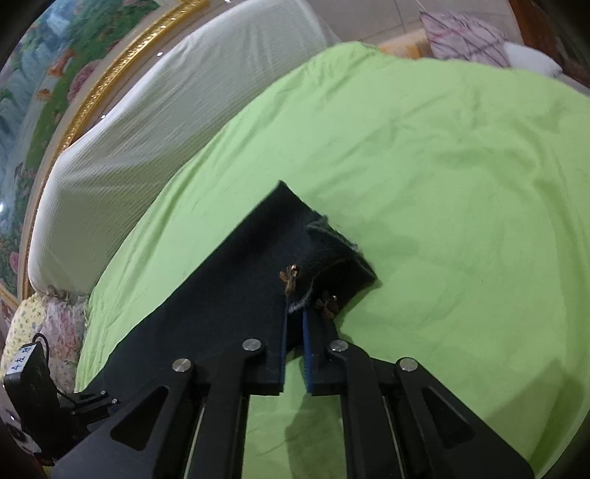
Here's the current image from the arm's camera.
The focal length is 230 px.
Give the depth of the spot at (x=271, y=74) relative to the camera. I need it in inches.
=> 16.4 inches from the camera.
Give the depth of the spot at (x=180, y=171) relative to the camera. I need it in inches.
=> 18.0 inches from the camera.
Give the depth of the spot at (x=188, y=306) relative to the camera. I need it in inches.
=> 8.1 inches from the camera.
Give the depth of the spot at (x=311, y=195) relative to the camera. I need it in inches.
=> 8.0 inches from the camera.
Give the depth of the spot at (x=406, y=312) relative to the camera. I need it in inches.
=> 4.4 inches from the camera.
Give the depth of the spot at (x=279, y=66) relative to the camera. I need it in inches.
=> 16.2 inches from the camera.
